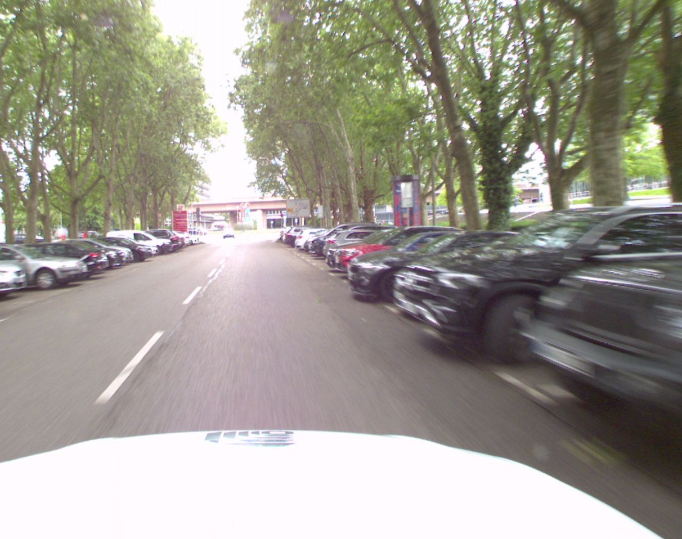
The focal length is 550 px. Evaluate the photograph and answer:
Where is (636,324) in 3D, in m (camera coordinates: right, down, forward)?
(1.86, 0.33, 4.03)

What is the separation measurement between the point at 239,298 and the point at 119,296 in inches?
128

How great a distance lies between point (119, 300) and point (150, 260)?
16629mm

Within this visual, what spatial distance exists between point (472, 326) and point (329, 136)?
43059 mm

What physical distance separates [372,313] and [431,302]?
2.86m

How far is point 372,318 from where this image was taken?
30.6 ft

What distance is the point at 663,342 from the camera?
3823mm

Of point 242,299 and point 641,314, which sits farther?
point 242,299

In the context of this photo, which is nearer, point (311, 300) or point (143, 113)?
point (311, 300)

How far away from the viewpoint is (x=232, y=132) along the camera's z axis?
230 feet

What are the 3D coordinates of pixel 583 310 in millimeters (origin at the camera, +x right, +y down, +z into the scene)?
(1773, 286, 4613)

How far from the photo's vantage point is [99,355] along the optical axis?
20.8 feet

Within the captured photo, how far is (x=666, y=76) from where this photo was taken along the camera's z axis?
20.5m

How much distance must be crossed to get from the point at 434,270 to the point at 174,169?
47.1 meters

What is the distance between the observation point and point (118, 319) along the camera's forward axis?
29.4 feet

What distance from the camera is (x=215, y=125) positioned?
59712 millimetres

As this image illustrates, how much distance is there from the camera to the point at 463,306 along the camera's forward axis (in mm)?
6438

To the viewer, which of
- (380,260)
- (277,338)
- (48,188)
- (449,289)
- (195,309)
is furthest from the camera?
(48,188)

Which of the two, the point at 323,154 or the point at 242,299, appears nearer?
the point at 242,299

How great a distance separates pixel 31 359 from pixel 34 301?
696 centimetres

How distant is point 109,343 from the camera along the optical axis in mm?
7079

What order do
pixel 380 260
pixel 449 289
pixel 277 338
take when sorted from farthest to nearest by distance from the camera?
pixel 380 260 > pixel 277 338 > pixel 449 289

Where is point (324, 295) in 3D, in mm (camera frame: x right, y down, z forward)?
(-471, 541, 12188)
